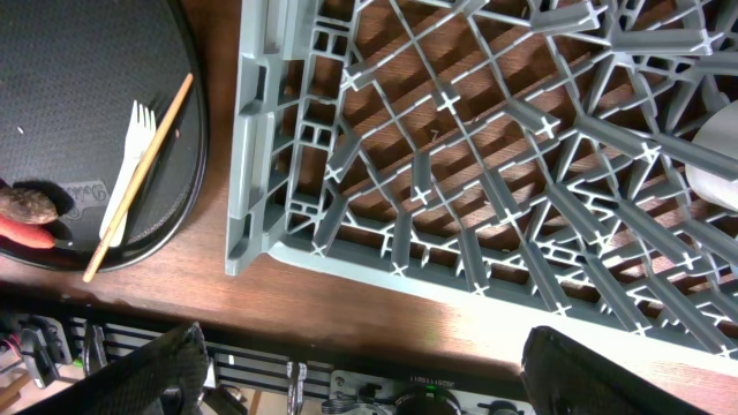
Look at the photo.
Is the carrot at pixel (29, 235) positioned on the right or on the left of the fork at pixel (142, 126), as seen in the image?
Left.

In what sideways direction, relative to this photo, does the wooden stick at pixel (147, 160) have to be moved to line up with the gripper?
Right.

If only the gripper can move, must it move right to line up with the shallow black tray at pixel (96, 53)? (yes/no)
No.

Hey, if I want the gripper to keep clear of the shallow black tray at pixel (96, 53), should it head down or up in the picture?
Down.

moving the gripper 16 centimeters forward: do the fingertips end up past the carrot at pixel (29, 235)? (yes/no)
No.

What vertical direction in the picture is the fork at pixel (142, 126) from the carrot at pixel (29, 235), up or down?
Up.

